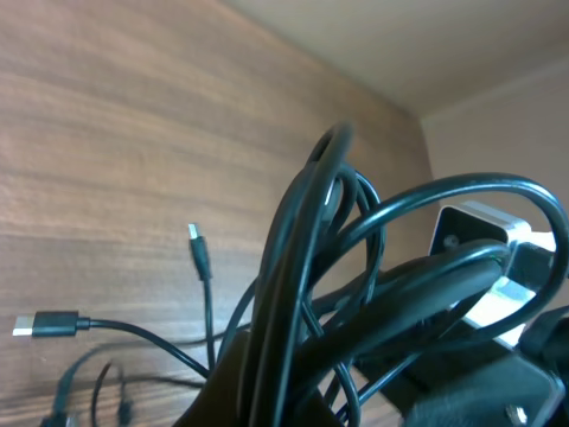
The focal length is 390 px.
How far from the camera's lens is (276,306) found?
7.0 centimetres

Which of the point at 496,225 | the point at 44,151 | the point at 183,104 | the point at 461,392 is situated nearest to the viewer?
the point at 461,392

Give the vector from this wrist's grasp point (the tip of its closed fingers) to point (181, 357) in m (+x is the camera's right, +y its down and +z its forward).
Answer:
(-0.097, 0.111, 0.285)

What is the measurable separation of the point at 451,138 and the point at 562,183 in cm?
25.3

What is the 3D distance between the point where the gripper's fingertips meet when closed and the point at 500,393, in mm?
133

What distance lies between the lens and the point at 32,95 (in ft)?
1.128

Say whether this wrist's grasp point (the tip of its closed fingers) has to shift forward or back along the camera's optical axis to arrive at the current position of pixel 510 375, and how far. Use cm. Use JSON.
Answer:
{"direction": "forward", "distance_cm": 7.9}

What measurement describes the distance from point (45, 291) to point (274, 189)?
316 millimetres

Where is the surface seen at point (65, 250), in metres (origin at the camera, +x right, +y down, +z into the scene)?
(-0.194, 0.033, 0.330)

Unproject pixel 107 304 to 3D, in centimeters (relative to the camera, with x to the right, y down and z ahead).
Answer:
(-16.3, 8.3, 34.3)

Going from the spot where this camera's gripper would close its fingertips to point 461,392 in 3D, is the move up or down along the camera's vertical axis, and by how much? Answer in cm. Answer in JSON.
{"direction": "down", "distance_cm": 4.1}

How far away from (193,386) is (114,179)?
0.223 metres

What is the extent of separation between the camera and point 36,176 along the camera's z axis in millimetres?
328

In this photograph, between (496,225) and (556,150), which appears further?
(556,150)

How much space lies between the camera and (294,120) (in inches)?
24.61

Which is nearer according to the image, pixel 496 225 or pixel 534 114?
pixel 496 225

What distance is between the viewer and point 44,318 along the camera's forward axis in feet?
0.997

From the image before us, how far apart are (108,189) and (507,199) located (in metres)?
0.772

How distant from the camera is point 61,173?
1.128 ft

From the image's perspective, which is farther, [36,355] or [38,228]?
[38,228]

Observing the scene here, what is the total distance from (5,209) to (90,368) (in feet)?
0.497

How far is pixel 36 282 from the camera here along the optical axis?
30.6 centimetres

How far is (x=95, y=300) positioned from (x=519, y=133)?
2.950ft

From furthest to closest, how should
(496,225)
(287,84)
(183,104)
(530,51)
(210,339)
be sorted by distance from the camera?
(530,51), (287,84), (183,104), (210,339), (496,225)

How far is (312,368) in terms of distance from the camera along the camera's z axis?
0.073m

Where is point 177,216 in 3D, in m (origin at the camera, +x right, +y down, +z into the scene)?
(-0.119, 0.003, 0.422)

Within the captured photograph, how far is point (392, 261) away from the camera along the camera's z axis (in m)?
0.726
